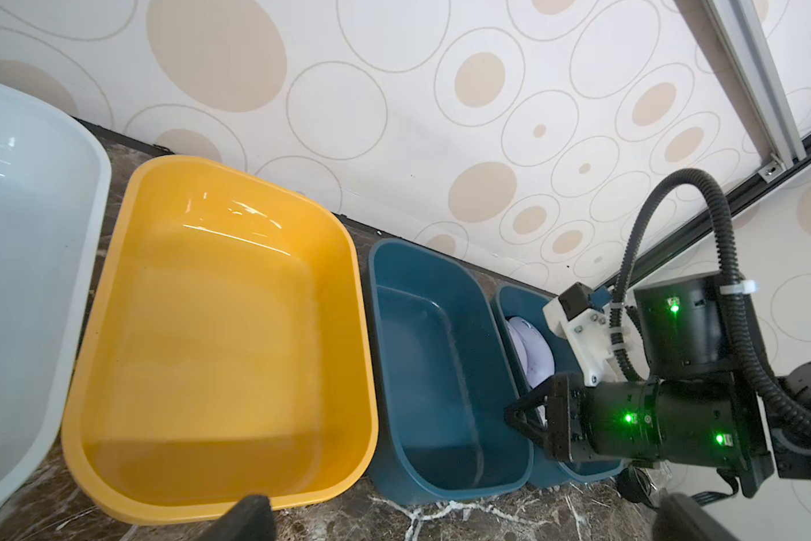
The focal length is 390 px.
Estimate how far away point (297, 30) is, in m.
0.34
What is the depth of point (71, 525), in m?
0.20
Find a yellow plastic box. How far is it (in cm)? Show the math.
Pixel: (212, 335)
Edges: (192, 521), (287, 189)
Apparent span = √((287 − 192)² + (521 − 189)²) = 345 px
Physical span ≈ 24.9 cm
Distance from the camera = focal length × physical span ÷ apparent span = 390 × 24.9 ÷ 345 = 28.1 cm
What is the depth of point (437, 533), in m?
0.34
